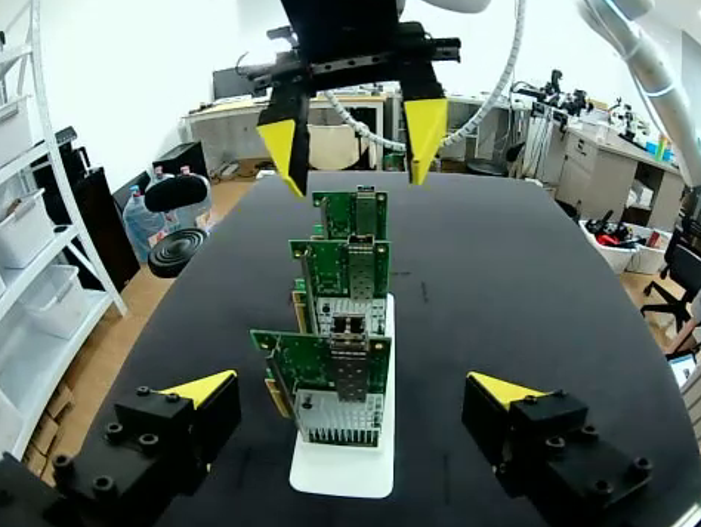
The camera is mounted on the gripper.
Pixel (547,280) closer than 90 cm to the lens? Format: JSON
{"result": true}

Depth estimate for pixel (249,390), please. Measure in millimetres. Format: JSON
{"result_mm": 273}

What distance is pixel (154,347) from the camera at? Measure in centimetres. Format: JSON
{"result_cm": 30.7}

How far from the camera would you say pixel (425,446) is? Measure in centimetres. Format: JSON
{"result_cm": 22.3}

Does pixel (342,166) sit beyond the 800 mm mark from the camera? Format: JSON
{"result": true}

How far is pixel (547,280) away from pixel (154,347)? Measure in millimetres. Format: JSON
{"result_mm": 524}

